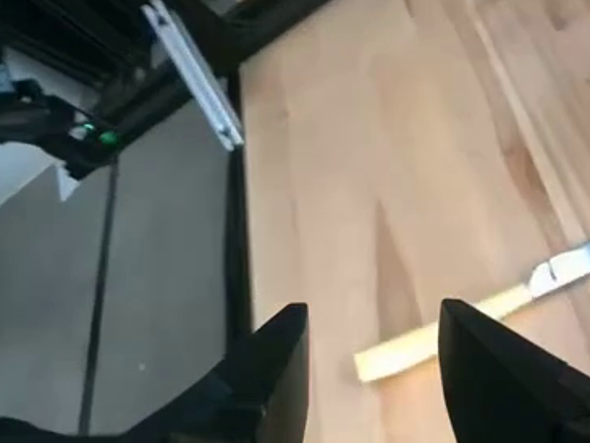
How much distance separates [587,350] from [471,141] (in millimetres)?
152

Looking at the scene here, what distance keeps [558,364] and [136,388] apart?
1915 millimetres

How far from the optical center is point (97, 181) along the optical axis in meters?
2.598

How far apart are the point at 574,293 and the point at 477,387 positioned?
22.2 cm

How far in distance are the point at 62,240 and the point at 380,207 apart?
2.524 metres

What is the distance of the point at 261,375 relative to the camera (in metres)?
0.072

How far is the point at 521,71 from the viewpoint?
0.341m

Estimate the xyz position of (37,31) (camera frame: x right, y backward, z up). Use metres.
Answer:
(-1.354, -2.850, 1.004)

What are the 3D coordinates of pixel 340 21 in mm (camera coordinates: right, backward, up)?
(43, -488, 185)

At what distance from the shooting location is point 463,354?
0.084 m

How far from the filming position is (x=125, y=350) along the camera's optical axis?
191.4 cm

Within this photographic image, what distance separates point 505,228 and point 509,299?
0.151 ft

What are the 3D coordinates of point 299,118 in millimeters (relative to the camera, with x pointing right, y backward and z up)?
(5, -468, 91)

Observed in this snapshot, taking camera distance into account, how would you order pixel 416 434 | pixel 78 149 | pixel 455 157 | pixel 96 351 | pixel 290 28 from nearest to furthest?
1. pixel 416 434
2. pixel 455 157
3. pixel 290 28
4. pixel 78 149
5. pixel 96 351

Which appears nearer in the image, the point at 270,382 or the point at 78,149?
the point at 270,382

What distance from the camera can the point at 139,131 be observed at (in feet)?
2.101

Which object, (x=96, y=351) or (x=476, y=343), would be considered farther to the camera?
(x=96, y=351)

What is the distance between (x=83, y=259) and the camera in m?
2.354

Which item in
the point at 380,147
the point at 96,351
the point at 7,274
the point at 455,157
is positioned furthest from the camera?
the point at 7,274

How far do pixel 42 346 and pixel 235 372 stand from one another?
253.2 centimetres

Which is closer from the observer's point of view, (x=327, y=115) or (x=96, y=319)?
(x=327, y=115)

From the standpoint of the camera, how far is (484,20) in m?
0.379

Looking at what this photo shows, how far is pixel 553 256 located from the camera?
280 mm
